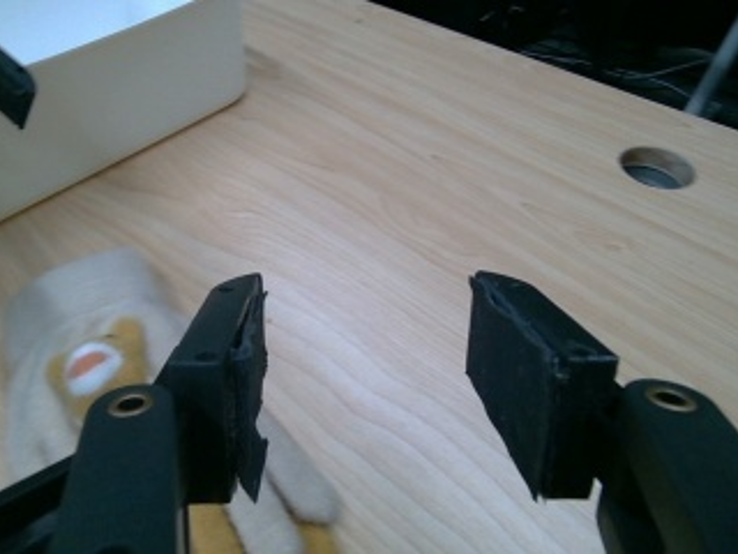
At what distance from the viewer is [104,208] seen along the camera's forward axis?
324mm

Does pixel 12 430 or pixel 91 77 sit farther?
pixel 91 77

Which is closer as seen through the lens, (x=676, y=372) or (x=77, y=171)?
(x=676, y=372)

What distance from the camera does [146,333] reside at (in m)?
0.209

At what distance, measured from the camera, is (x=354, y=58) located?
47.1 cm

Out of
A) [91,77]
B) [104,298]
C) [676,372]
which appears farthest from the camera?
[91,77]

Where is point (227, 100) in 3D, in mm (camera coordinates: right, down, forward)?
(-117, -146, 404)

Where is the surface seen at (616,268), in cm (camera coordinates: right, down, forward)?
(14.6, -0.5, 30.9)

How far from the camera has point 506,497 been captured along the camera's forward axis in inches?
8.59

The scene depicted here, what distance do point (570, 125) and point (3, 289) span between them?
1.360 feet

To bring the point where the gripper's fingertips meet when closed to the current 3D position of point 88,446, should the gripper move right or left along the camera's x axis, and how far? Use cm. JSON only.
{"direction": "left", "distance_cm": 3.2}

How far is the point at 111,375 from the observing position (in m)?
0.182

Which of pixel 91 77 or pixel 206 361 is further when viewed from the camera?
pixel 91 77

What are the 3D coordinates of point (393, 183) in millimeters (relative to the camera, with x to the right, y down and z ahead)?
(16, -65, 351)

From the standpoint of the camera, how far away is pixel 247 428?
7.7cm

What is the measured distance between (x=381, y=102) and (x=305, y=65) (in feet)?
0.313

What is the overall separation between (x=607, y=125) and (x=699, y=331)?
0.193 m

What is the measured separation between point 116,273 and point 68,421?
7.9 cm

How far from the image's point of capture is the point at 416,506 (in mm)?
213

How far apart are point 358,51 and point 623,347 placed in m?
0.356

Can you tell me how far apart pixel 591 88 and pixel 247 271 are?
340 mm

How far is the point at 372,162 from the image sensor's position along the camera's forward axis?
366mm

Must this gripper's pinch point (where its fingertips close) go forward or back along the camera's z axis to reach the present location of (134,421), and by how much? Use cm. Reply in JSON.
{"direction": "back", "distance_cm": 5.2}

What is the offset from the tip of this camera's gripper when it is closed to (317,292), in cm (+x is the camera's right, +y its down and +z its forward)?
(-2.9, 0.0, 17.3)

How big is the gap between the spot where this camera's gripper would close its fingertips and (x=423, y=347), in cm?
15.8

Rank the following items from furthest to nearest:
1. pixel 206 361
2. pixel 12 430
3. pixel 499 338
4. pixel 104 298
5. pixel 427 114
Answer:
pixel 427 114, pixel 104 298, pixel 12 430, pixel 499 338, pixel 206 361

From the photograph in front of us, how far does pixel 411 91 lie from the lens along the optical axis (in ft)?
1.420
